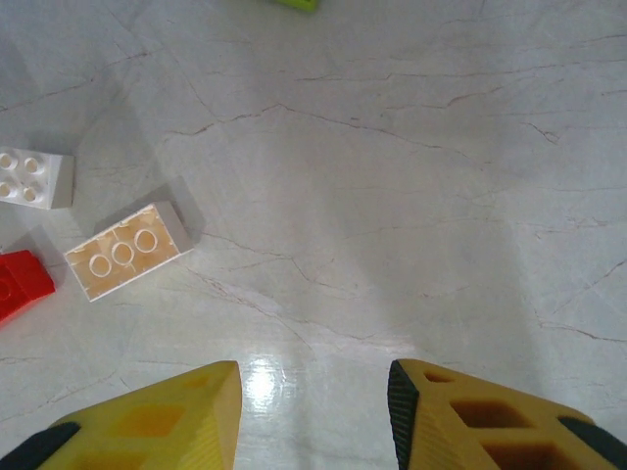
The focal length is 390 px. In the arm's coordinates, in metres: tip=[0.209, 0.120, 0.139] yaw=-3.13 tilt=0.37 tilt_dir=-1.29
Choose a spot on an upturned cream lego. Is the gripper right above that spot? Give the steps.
Upturned cream lego: pixel (128, 250)
Spot straight below the gripper: (337, 275)
Error right in the picture ~ -0.115 m
Error up in the picture ~ 0.016 m
Picture right, in the arm's axes = (cos(yaw), sin(yaw)) = (cos(-3.13), sin(-3.13)) = (-1.000, -0.012)
Picture up, in the arm's axes = (-sin(yaw), cos(yaw)) = (0.012, -1.000)
Move = error right * picture right + error up * picture up = -0.115 * (-1.000, -0.012) + 0.016 * (0.012, -1.000) = (0.115, -0.015) m
Target = tip + move = (0.209, 0.120) + (0.115, -0.015) = (0.324, 0.105) m
Length of the move = sqrt(0.115**2 + (-0.015)**2) = 0.116 m
Lined up (within 0.02 m)? 0.116 >= 0.02, so no
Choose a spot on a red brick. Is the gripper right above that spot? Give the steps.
Red brick: pixel (20, 284)
Spot straight below the gripper: (337, 275)
Error right in the picture ~ -0.184 m
Error up in the picture ~ -0.004 m
Picture right, in the arm's axes = (cos(yaw), sin(yaw)) = (cos(-3.13), sin(-3.13)) = (-1.000, -0.012)
Picture up, in the arm's axes = (-sin(yaw), cos(yaw)) = (0.012, -1.000)
Move = error right * picture right + error up * picture up = -0.184 * (-1.000, -0.012) + (-0.004) * (0.012, -1.000) = (0.184, 0.006) m
Target = tip + move = (0.209, 0.120) + (0.184, 0.006) = (0.393, 0.126) m
Length of the move = sqrt(0.184**2 + 0.006**2) = 0.184 m
Lined up (within 0.02 m)? 0.184 >= 0.02, so no
